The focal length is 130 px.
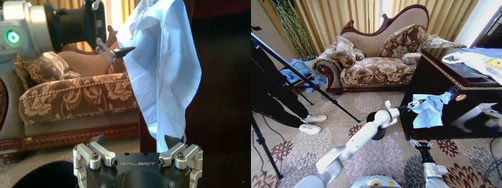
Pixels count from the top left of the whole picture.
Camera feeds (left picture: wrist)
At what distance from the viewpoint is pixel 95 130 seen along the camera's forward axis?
1.056m

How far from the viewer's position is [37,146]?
1011 millimetres

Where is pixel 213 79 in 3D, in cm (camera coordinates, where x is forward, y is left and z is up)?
(73.0, -50.2, 7.3)

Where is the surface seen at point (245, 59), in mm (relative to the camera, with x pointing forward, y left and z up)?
(728, -680, 159)

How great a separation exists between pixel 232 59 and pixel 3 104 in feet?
5.088

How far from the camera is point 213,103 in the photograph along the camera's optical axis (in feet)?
2.436

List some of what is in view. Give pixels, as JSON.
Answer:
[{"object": "garbage bag", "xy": [165, 70]}]

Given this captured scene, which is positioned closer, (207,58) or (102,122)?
(207,58)

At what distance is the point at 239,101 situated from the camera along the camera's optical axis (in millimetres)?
751

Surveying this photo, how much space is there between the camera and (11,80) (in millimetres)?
950

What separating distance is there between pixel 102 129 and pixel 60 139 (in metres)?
0.340

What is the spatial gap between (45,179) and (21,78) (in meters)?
0.783

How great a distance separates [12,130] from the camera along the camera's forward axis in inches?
38.34

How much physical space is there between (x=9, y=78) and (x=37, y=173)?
76.9 centimetres

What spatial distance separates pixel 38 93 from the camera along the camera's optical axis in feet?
3.027

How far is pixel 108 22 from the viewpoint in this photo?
7.816 ft

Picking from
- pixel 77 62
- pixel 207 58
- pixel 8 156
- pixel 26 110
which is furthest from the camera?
pixel 77 62

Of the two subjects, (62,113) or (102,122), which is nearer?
(62,113)
